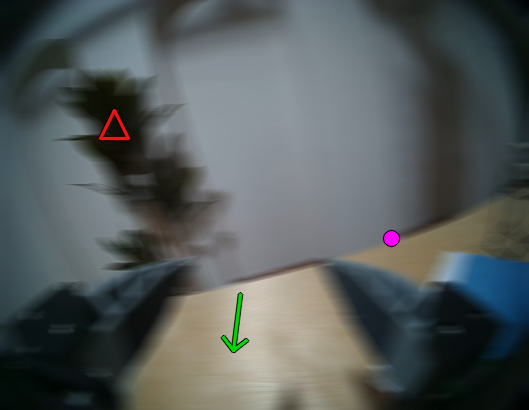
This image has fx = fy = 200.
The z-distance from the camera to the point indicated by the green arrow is three hundred thirteen millimetres.
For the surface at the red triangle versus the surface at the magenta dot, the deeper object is the surface at the magenta dot.
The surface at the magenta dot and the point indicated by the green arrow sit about one thousand five hundred ten millimetres from each other.
